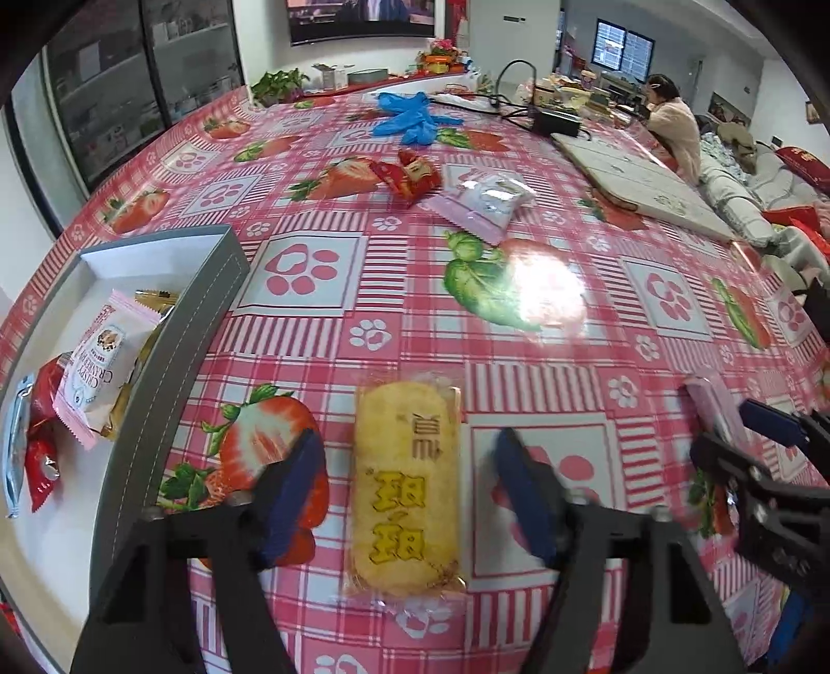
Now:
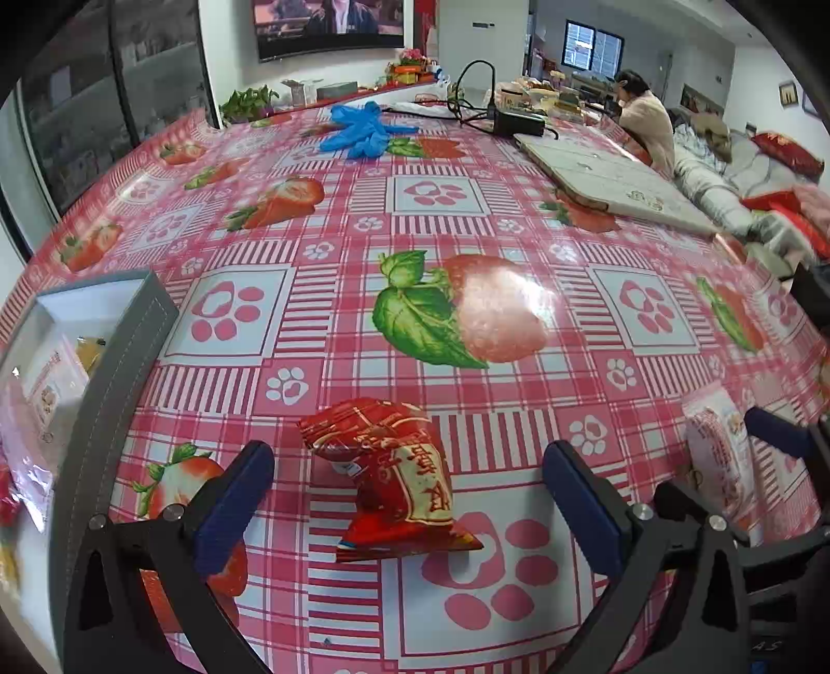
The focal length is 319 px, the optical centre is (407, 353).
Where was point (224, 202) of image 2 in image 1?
[282, 175]
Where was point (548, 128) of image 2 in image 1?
[582, 129]
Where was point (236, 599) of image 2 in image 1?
[315, 531]
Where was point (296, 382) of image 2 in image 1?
[379, 332]
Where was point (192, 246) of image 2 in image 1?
[255, 212]
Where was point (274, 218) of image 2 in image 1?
[339, 191]
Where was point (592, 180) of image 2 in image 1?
[623, 182]
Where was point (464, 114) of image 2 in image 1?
[504, 110]
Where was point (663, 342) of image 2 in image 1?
[681, 328]
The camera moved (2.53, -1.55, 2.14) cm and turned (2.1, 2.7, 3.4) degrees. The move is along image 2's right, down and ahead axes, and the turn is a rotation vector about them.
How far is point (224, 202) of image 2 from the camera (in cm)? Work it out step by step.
Same point in image 1: (282, 175)
Lens distortion: too large to triangulate
Estimated depth ~ 23.0 cm
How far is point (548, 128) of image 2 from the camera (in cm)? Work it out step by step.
Same point in image 1: (582, 129)
Lens distortion: too large to triangulate
Estimated depth ~ 39.1 cm
